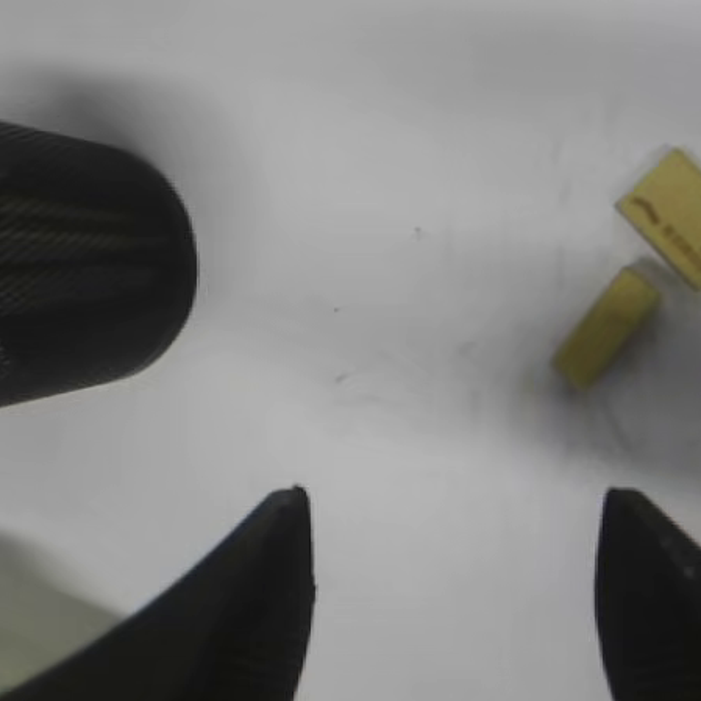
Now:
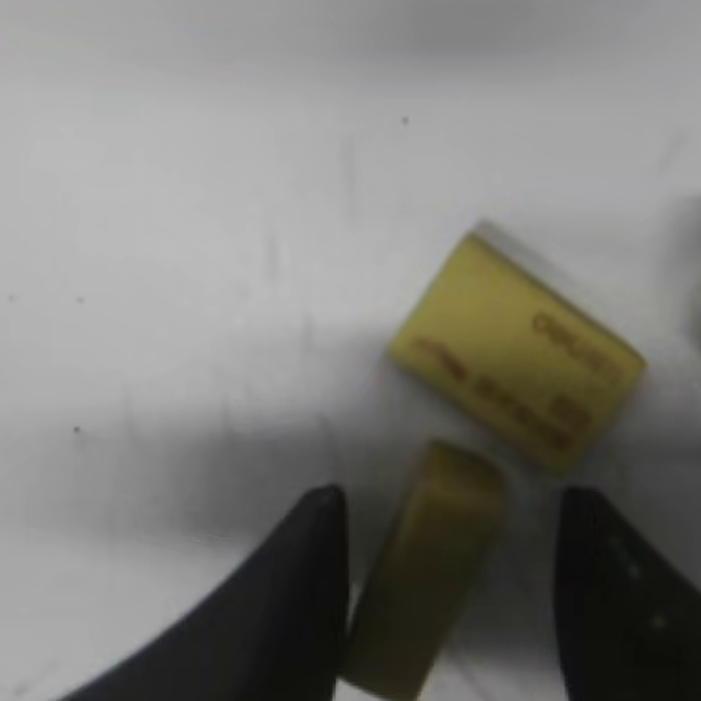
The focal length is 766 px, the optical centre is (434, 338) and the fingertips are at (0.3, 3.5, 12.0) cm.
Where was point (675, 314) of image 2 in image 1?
out of view
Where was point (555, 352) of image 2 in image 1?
out of view
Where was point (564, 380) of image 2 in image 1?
out of view
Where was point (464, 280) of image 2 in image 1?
[667, 170]
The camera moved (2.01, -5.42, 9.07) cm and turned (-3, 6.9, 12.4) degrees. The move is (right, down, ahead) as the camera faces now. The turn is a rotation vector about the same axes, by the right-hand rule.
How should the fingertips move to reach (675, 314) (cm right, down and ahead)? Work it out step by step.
In image 1: out of view, so can't triangulate
Estimated depth ≈ 11.6 cm
Right of the camera = (x - centre x) * depth / focal length = (675 - 434) * 11.6 / 766 = 3.6 cm
Down from the camera = (y - centre y) * depth / focal length = (314 - 338) * 11.6 / 766 = -0.4 cm
From the fingertips = (right, down, depth) - fingertips = (3.6, -0.4, 11.6) - (0.3, 3.5, 12.0) = (3.3, -3.9, -0.4) cm
Between the fingers? no
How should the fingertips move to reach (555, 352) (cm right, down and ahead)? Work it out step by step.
In image 1: out of view, so can't triangulate
Estimated depth ≈ 10.6 cm
Right of the camera = (x - centre x) * depth / focal length = (555 - 434) * 10.6 / 766 = 1.7 cm
Down from the camera = (y - centre y) * depth / focal length = (352 - 338) * 10.6 / 766 = 0.2 cm
From the fingertips = (right, down, depth) - fingertips = (1.7, 0.2, 10.6) - (0.3, 3.5, 12.0) = (1.4, -3.3, -1.4) cm
Between the fingers? no
